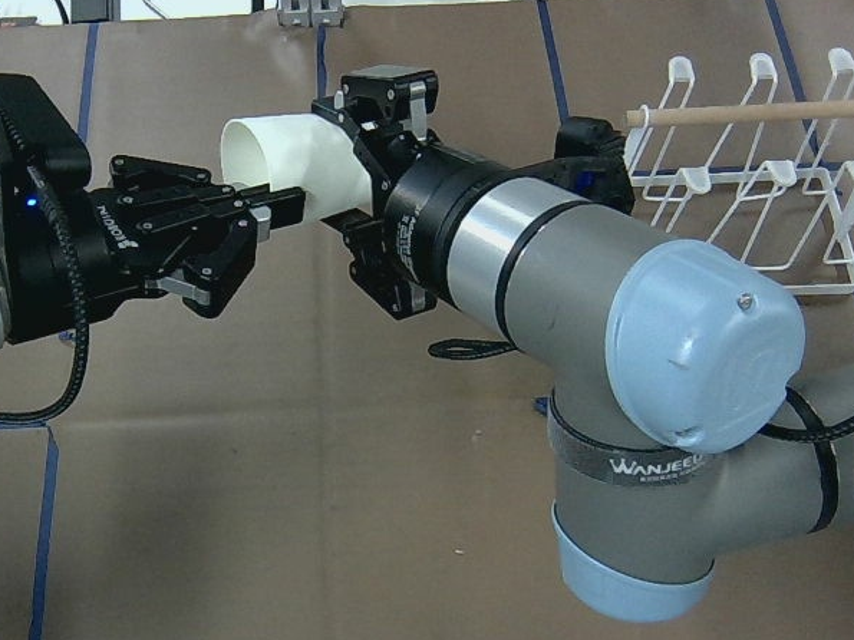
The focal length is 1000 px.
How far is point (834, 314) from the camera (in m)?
0.897
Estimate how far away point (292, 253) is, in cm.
95.3
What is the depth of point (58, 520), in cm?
86.0
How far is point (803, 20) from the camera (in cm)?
103.8
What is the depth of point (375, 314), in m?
0.920
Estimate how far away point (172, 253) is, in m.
0.526
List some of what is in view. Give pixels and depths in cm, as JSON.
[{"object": "white cup drying rack", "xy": [831, 218], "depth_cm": 92.6}]
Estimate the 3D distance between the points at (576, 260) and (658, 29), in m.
0.755
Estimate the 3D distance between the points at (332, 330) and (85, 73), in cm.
41.2
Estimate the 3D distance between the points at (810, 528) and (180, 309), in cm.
60.6
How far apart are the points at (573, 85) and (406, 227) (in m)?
0.611
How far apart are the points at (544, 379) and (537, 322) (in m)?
0.468
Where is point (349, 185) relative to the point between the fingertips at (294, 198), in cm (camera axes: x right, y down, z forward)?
3.2, -0.8, 0.3
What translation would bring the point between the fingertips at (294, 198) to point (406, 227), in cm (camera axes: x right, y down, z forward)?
5.8, 3.2, -7.8
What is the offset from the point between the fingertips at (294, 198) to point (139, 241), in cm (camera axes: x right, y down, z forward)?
-8.1, 3.7, -6.1
